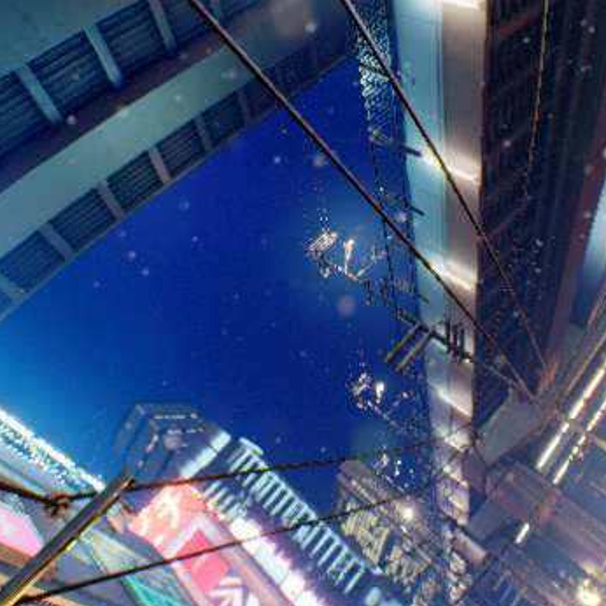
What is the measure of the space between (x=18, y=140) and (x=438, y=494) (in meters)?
34.8

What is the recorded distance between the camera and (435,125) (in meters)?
14.4

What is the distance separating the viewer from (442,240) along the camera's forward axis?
716 inches

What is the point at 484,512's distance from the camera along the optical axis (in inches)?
1588

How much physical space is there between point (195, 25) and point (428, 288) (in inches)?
587

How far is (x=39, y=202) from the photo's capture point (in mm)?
21175

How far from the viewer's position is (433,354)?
2515 cm

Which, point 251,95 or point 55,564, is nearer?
point 55,564

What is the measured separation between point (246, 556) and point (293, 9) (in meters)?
44.1

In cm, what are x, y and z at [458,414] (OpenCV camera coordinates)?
(767, 516, 2813)

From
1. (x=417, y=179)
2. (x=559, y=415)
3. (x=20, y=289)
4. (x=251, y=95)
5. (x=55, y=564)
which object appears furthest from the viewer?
(x=251, y=95)

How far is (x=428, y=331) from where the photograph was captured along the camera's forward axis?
16.5 meters

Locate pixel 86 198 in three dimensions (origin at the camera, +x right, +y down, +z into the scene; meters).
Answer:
(-9.29, -4.71, 24.36)

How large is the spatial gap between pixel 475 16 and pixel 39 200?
55.7ft

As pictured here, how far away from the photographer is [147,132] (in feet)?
74.4

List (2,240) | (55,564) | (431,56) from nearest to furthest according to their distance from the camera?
(55,564)
(431,56)
(2,240)

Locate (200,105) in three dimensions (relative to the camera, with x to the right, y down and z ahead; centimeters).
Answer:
(-443, -874, 2370)

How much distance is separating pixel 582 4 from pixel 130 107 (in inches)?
643

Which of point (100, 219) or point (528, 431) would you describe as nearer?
point (100, 219)

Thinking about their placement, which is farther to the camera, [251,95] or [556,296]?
[251,95]

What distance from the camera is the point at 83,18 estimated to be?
60.5 feet

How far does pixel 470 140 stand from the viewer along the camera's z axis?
13.9 metres

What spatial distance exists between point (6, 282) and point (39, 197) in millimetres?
4630
